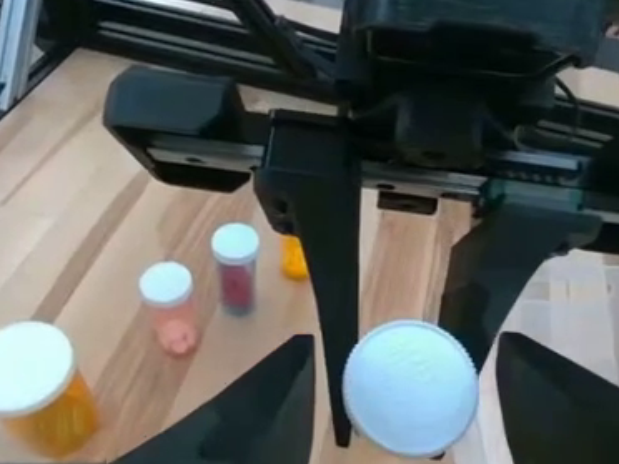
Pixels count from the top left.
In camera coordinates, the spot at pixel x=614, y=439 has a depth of 60 millimeters.
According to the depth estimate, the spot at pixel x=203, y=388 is 311 millimeters from the camera.
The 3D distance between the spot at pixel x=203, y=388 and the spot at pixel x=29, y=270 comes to 145 millimeters.
